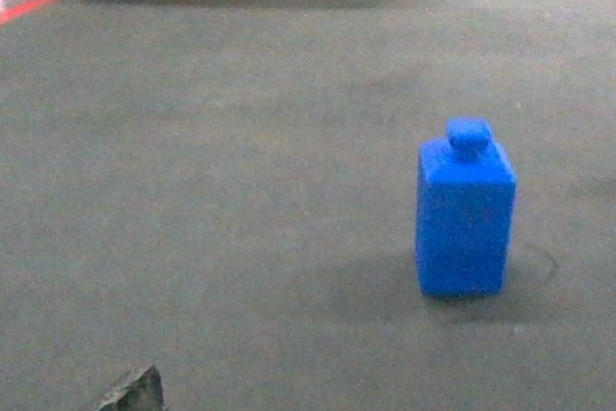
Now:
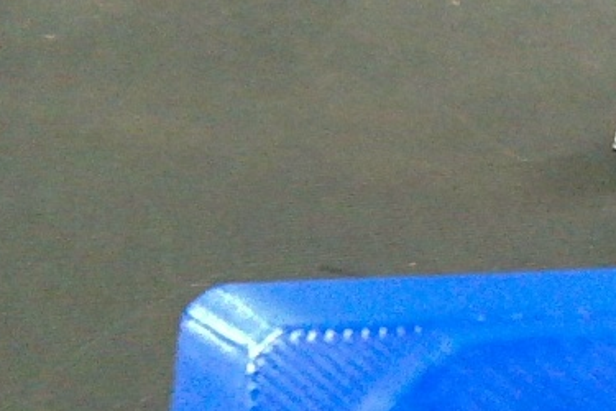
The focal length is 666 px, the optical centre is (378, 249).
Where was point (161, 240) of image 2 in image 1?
[298, 198]
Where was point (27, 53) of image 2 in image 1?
[200, 110]
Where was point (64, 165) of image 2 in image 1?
[227, 160]
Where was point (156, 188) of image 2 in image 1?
[295, 175]
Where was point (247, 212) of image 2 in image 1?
[363, 189]
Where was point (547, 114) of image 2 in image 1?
[591, 158]
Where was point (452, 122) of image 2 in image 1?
[518, 158]
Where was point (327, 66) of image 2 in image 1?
[422, 128]
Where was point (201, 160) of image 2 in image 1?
[328, 164]
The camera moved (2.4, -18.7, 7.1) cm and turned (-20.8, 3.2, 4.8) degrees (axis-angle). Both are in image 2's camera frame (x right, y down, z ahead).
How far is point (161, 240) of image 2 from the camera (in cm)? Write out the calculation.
In image 1: (298, 198)
Lens distortion: small
Without the rotation = (298, 198) rotated by (20.8, -3.2, -4.8) degrees = (234, -56)
Parallax in y = -56 - 240 = -296 px
Pixels from centre = -56 - 249 = -305 px
Depth = (focal length * move down - pixels from centre * move ahead) / parallax = (666 * (-18.7) - (-305) * 7.1) / (-296) = (-12454.2 - (-2165.5)) / (-296) = -10288.7 / (-296) = 34.8 cm
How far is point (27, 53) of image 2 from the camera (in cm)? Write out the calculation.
In image 1: (200, 110)
Lens distortion: small
Without the rotation = (200, 110) rotated by (20.8, -3.2, -4.8) degrees = (103, -161)
Parallax in y = -161 - 53 = -214 px
Pixels from centre = -161 - 249 = -410 px
Depth = (focal length * move down - pixels from centre * move ahead) / parallax = (666 * (-18.7) - (-410) * 7.1) / (-214) = (-12454.2 - (-2911)) / (-214) = -9543.2 / (-214) = 44.6 cm
